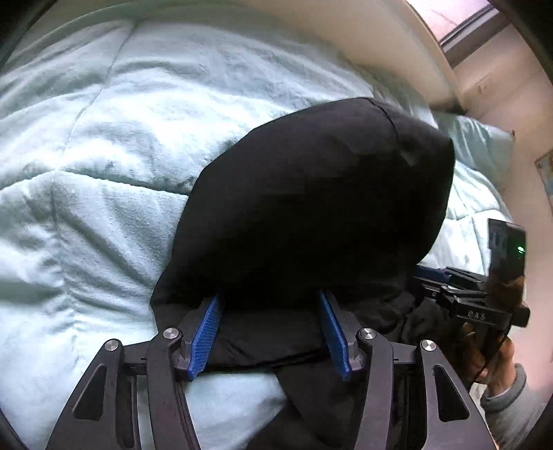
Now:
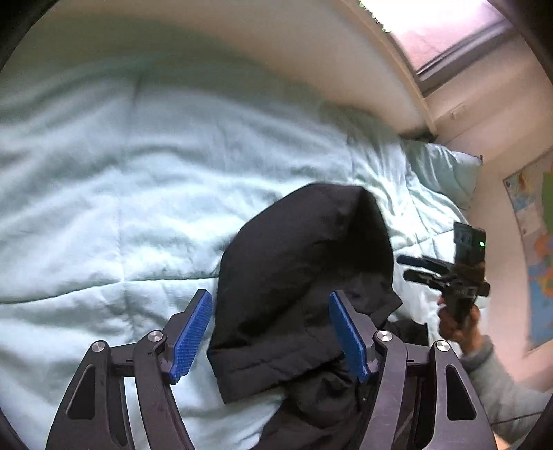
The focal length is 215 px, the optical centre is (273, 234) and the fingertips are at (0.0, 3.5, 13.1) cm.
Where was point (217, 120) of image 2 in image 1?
[219, 45]
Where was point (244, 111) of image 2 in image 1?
[250, 40]
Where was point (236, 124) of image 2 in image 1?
[241, 49]
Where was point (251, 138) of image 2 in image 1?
[257, 61]
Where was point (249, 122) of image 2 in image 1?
[256, 49]
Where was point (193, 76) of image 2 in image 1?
[196, 16]
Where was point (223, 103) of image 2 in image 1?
[227, 34]
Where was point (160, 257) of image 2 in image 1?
[111, 150]
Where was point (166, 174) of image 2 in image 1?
[150, 82]
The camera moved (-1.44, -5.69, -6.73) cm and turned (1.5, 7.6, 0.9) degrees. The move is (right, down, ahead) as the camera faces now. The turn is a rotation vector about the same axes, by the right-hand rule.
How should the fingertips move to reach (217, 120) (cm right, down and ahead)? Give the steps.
Same point in image 1: (219, 45)
Lens distortion: too large to triangulate
Estimated depth ~ 21.5 cm
Right of the camera ~ -6.4 cm
Down from the camera ~ -13.1 cm
From the fingertips = (right, down, depth) - fingertips = (-6.4, -13.1, 21.5) - (0.0, 3.5, 13.1) = (-6.4, -16.6, 8.4) cm
If I closed now, would that point be between the fingertips? no
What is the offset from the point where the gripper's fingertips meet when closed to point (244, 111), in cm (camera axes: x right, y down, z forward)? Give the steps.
Same point in image 1: (250, 40)
Lens distortion: too large to triangulate
Estimated depth ~ 24.3 cm
Right of the camera ~ -3.7 cm
Down from the camera ~ -15.9 cm
From the fingertips = (right, down, depth) - fingertips = (-3.7, -15.9, 24.3) - (0.0, 3.5, 13.1) = (-3.7, -19.4, 11.2) cm
If I closed now, would that point be between the fingertips? no
